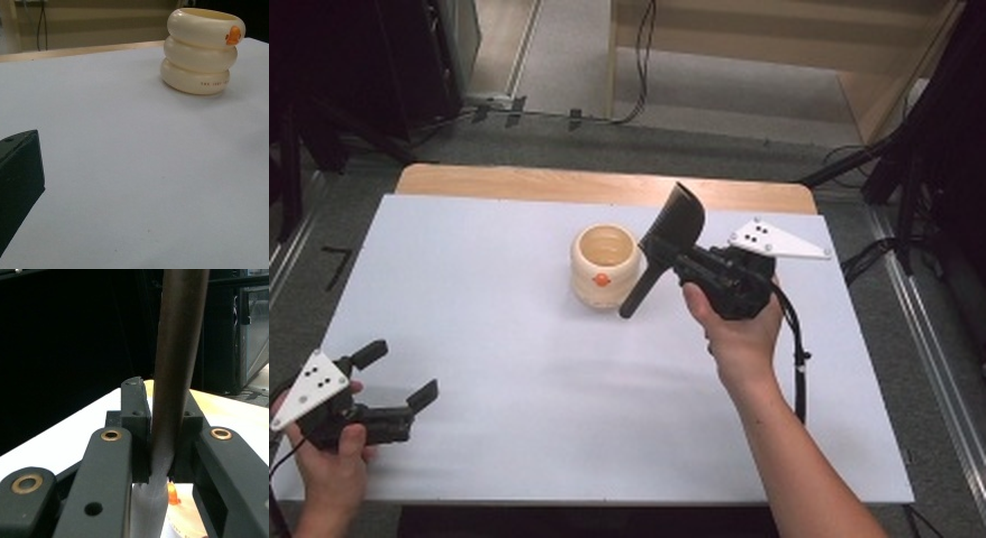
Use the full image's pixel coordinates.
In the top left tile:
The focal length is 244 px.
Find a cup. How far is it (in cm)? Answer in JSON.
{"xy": [202, 51], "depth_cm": 30.4}
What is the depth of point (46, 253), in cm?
14.3
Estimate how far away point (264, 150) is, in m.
0.25
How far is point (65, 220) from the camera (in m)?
0.16
